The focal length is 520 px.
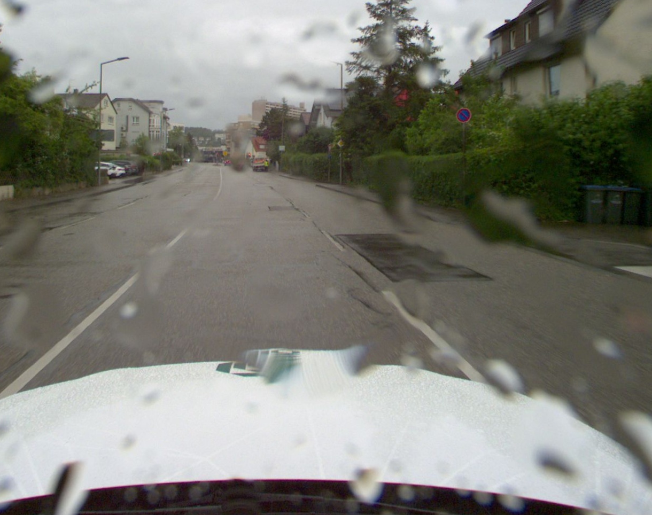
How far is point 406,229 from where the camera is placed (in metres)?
12.3

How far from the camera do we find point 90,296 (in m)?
6.01

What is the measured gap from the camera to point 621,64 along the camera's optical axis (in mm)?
18100

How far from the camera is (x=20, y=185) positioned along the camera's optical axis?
2077 cm

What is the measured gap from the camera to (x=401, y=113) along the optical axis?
96.9ft

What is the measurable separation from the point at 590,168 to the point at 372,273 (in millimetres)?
8996

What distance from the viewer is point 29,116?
757 inches

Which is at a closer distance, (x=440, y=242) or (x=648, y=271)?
(x=648, y=271)

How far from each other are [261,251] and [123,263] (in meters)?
2.40

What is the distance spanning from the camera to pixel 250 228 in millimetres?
12396

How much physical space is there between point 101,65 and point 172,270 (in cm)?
3004

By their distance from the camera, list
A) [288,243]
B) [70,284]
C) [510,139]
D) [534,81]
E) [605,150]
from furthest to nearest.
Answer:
1. [534,81]
2. [510,139]
3. [605,150]
4. [288,243]
5. [70,284]

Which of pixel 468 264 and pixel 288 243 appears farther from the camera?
pixel 288 243

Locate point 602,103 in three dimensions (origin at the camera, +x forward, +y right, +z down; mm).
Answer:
(13683, 6834, -3866)

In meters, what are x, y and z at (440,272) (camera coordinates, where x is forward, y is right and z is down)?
(7.73, 1.54, 0.17)

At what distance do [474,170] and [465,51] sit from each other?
330cm

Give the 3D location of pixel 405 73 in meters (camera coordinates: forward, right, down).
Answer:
(32.76, 5.01, -11.58)

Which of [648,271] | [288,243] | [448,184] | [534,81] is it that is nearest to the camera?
[648,271]

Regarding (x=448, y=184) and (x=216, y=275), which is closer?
(x=216, y=275)

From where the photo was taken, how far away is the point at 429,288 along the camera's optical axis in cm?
679

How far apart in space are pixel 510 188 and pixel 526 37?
12574 millimetres

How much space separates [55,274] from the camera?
7.20 metres

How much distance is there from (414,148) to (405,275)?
55.3 ft
